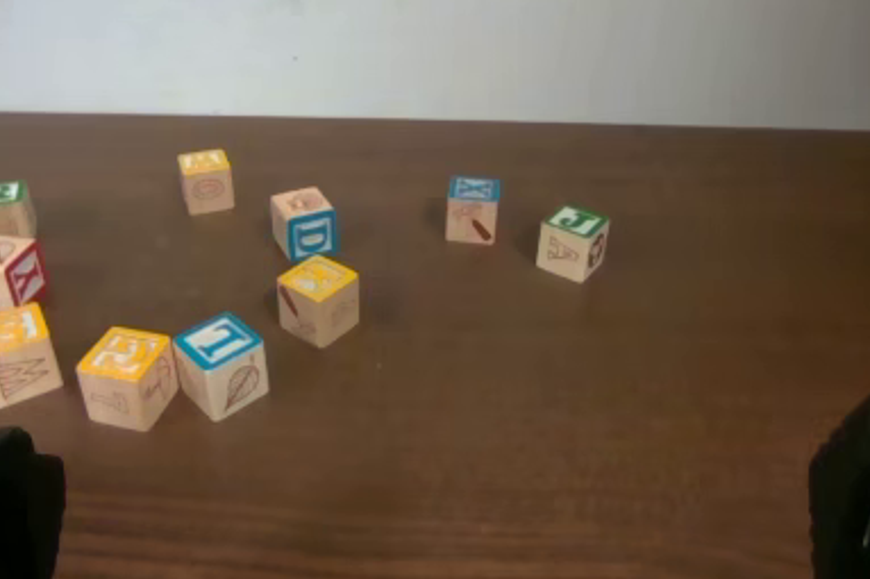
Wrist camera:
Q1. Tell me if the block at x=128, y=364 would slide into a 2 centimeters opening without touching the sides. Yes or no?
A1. no

